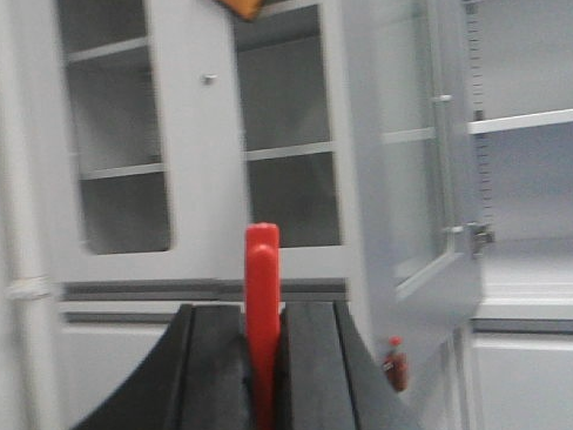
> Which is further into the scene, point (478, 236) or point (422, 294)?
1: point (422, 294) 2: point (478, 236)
2: point (478, 236)
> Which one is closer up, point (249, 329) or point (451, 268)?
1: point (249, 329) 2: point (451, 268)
1: point (249, 329)
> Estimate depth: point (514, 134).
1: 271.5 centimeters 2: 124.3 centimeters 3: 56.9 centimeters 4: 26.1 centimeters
2: 124.3 centimeters
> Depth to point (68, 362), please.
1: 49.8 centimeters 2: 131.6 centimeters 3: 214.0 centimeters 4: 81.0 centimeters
2: 131.6 centimeters
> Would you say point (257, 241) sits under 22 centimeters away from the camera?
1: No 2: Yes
2: Yes
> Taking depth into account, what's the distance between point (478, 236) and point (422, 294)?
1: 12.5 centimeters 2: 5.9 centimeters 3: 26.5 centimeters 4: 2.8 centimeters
3: 26.5 centimeters
